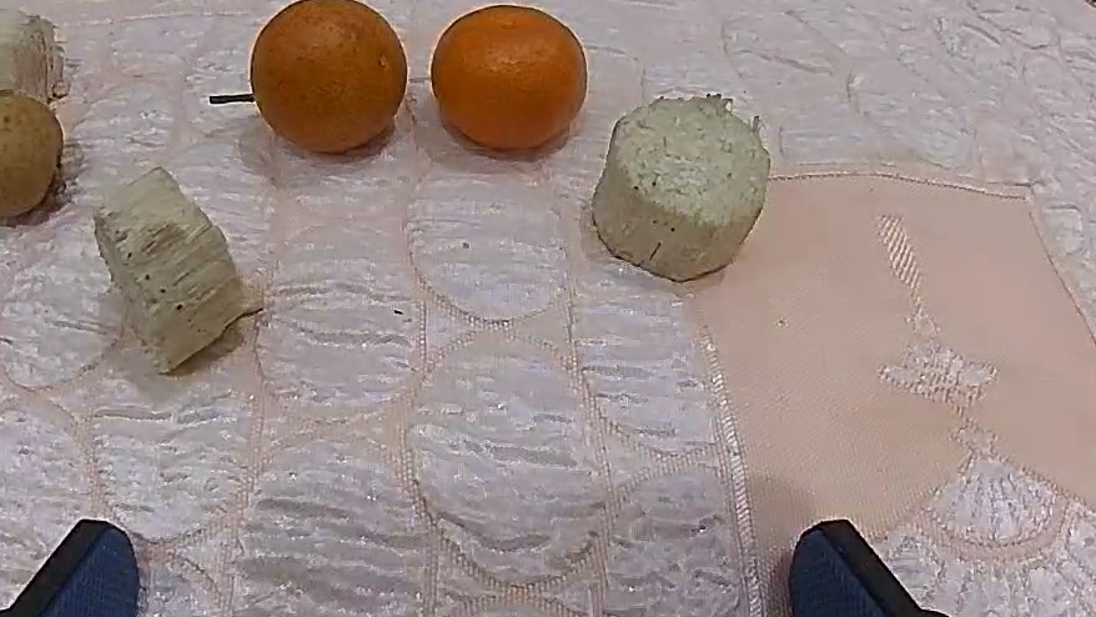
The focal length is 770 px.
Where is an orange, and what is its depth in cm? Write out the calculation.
Location: (507, 70)
Endpoints: (431, 77), (586, 77)
Span in pixels = 586 - 431 = 155 px
Physical span ≈ 3.2 cm
Depth = focal length * physical span / span in pixels = 770 * 3.2 / 155 = 15.9 cm
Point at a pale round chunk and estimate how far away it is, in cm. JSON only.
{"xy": [680, 195], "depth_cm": 13.2}
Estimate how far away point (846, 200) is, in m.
0.155
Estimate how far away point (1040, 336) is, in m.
0.132
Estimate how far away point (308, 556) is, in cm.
11.1
